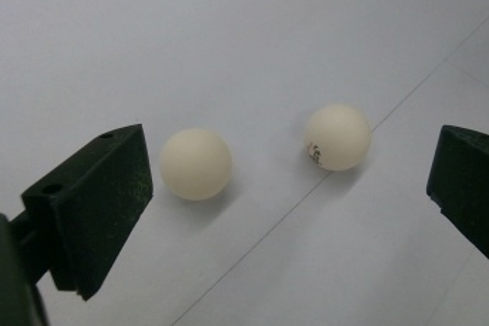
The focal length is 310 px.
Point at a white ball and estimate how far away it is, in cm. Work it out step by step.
Pixel: (195, 157)
Edge pixels: (196, 128), (196, 200)
Apparent span = 200 - 128 = 72 px
Real span ~ 3.8 cm
Depth = focal length * real span / apparent span = 310 * 3.8 / 72 = 16.4 cm
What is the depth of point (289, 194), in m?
0.190
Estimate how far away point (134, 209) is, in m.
0.084
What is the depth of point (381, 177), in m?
0.200
